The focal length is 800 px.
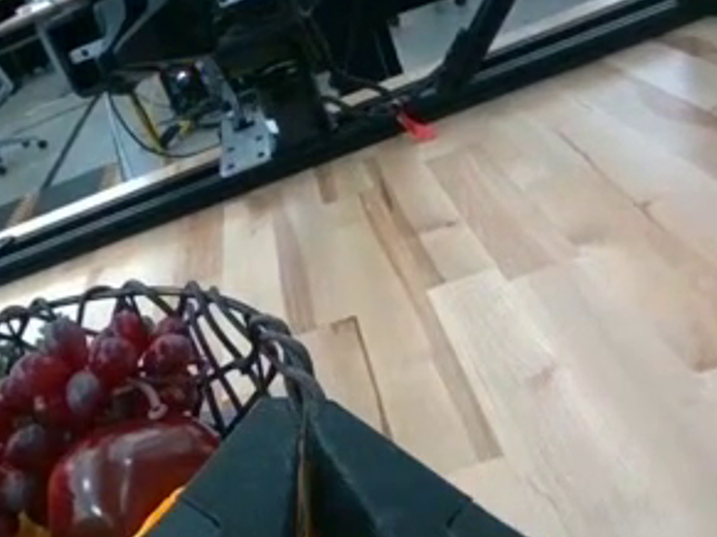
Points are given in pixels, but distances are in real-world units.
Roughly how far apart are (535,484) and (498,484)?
1.3 cm

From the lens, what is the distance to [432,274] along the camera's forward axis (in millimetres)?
414

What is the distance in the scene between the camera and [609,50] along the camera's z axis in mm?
569

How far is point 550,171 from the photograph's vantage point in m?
0.462

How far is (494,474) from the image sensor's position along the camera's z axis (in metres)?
0.297

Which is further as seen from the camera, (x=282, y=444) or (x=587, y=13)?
(x=587, y=13)

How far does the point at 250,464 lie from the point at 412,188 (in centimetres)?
42.1

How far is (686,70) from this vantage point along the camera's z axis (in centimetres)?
50.9

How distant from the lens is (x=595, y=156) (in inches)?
18.17

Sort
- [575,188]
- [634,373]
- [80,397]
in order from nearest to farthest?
[80,397]
[634,373]
[575,188]

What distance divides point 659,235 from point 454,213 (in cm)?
11.0

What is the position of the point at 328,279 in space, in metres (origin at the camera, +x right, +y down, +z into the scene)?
(-0.018, 0.006, 0.438)

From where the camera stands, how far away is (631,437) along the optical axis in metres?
0.295

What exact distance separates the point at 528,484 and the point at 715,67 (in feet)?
1.039

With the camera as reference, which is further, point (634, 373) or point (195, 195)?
point (195, 195)

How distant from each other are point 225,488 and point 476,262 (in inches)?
13.53

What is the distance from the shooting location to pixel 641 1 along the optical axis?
61.8cm

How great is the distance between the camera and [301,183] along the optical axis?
54.9 centimetres

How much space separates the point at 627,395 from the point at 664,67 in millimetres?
281

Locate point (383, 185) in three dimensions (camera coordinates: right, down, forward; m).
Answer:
(0.013, -0.051, 0.509)

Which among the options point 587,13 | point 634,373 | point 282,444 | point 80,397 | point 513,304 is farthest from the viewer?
point 587,13

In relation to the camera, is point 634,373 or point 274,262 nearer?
point 634,373

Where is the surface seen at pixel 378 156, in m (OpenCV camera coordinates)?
(0.011, -0.074, 0.545)
